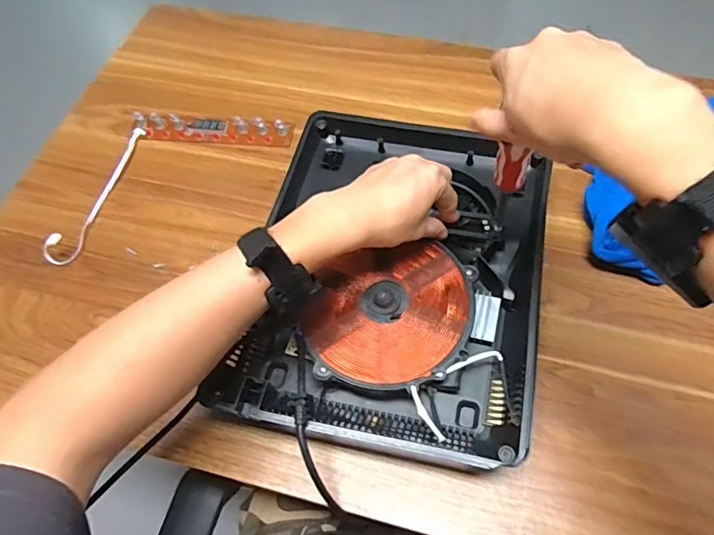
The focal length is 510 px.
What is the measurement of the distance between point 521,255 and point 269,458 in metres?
0.31

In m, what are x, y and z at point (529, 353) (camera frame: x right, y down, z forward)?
(0.147, 0.073, 0.424)

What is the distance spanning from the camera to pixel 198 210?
0.62 m

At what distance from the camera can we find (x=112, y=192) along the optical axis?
63.1cm

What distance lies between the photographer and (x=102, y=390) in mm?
323

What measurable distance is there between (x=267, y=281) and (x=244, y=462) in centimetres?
19.4

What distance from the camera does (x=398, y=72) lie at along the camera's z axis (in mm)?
693

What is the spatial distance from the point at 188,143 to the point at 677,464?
2.063ft

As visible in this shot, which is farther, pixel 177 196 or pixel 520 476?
pixel 177 196

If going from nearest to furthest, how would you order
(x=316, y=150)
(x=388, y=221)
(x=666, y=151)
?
(x=666, y=151) → (x=388, y=221) → (x=316, y=150)

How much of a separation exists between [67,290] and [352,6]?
82.63 inches

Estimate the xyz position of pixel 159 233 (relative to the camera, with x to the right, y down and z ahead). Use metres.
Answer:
(-0.225, -0.039, 0.604)

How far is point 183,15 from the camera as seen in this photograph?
2.409 ft

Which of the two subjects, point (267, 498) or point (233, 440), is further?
point (267, 498)

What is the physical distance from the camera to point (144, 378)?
0.33 meters

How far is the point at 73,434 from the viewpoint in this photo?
12.28 inches

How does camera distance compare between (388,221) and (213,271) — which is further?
(388,221)

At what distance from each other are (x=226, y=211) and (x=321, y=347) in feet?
0.80

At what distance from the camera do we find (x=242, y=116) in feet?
2.15

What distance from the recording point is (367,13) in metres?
2.27

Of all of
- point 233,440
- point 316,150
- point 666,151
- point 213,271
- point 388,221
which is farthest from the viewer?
point 316,150

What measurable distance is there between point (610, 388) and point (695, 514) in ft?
0.38

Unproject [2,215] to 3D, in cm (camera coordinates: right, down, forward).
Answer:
(-40.1, -5.9, 61.4)
